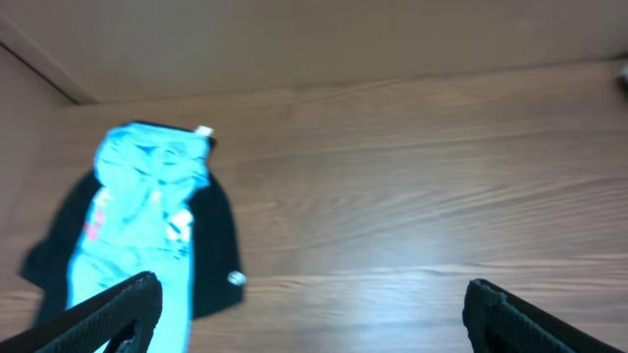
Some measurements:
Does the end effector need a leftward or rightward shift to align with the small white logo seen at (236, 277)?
Left.
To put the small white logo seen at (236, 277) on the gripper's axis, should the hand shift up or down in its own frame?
Down.
